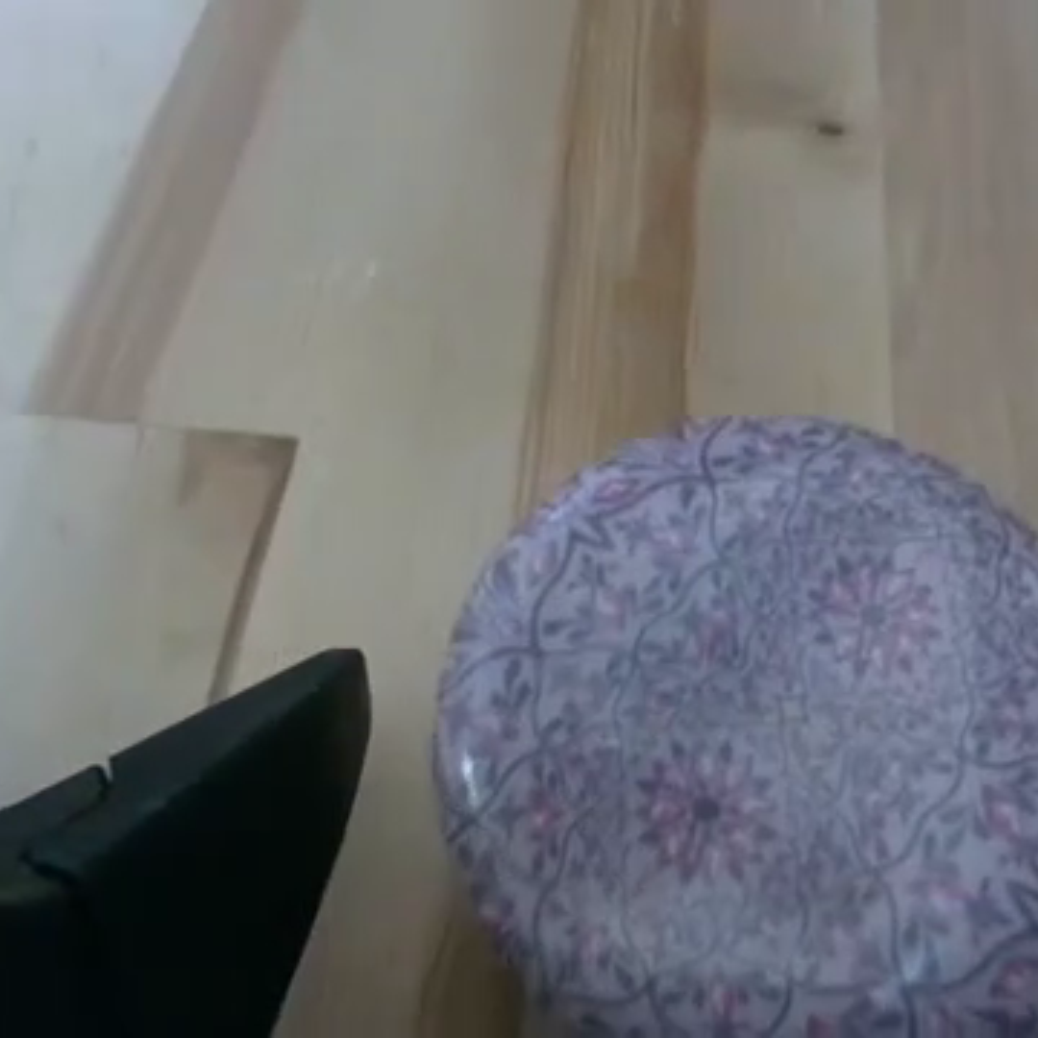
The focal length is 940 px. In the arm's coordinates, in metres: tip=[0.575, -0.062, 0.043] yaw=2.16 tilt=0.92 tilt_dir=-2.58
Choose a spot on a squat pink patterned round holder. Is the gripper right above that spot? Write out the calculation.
Squat pink patterned round holder: at (794, 736)
Where the gripper would land: (699, 691)
Error right in the picture ≈ 0.004 m
Error up in the picture ≈ -0.016 m
Picture right, in the arm's axes = (cos(yaw), sin(yaw)) = (cos(2.16), sin(2.16)) = (-0.556, 0.831)
Picture up, in the arm's axes = (-sin(yaw), cos(yaw)) = (-0.831, -0.556)
Move = error right × picture right + error up × picture up = 0.004 × (-0.556, 0.831) + (-0.016) × (-0.831, -0.556) = (0.011, 0.012) m
New position = tip + move = (0.575, -0.062) + (0.011, 0.012) = (0.586, -0.050) m
Length of the move = √(0.011² + 0.012²) = 0.016 m
Lined up (within 0.02 m)? 0.016 < 0.02, so yes
